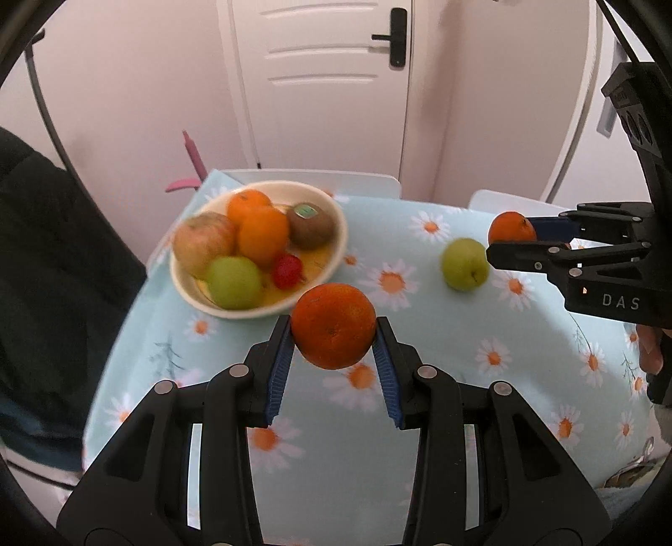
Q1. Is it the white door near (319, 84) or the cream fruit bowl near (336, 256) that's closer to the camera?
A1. It's the cream fruit bowl.

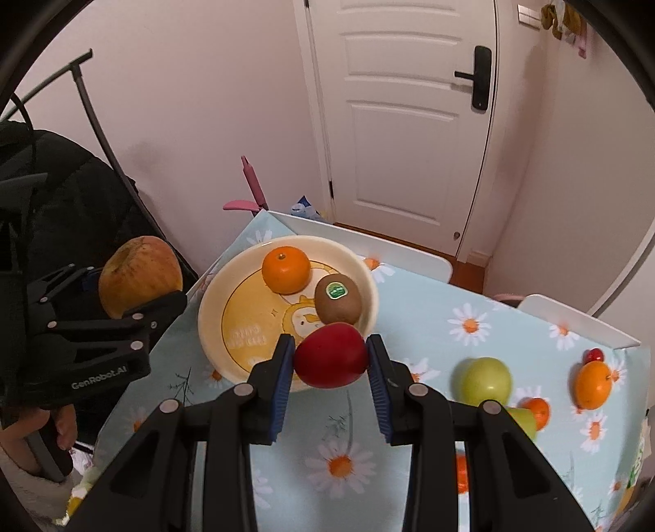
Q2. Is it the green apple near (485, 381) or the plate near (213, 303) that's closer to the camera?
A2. It's the green apple.

